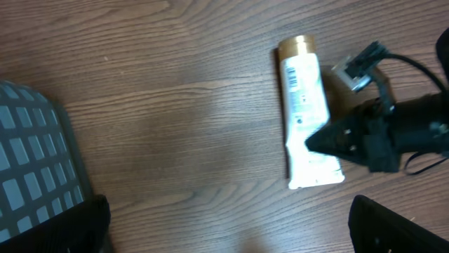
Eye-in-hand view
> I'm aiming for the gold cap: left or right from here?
right
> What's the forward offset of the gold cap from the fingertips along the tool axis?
approximately 24.1 centimeters
